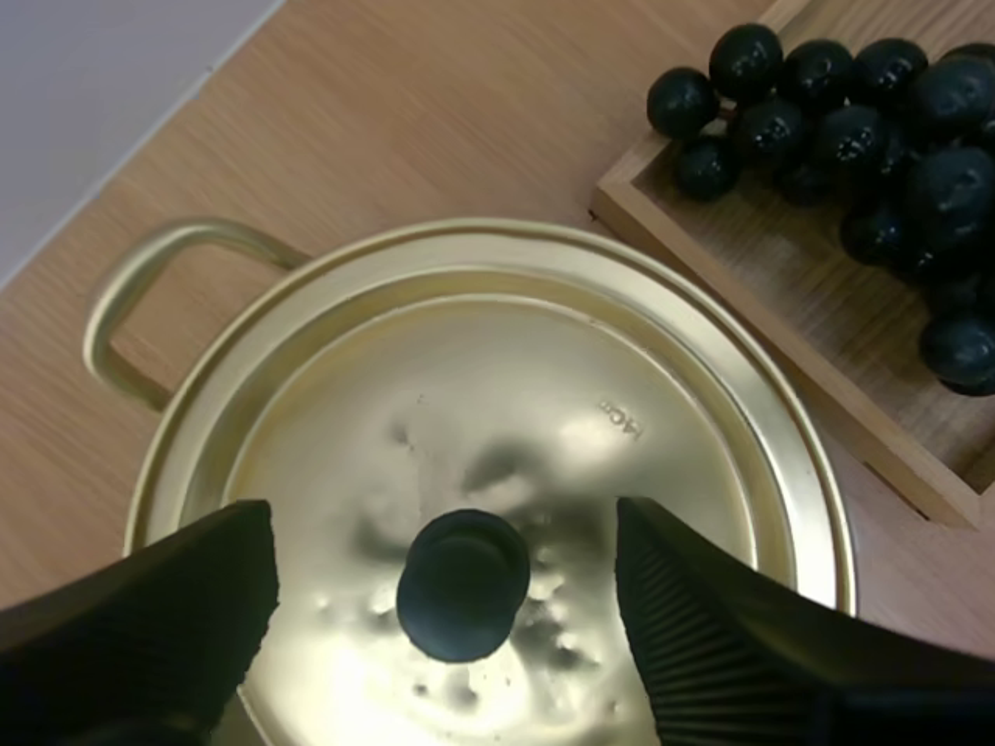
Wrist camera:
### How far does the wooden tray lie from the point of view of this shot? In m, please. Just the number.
0.20

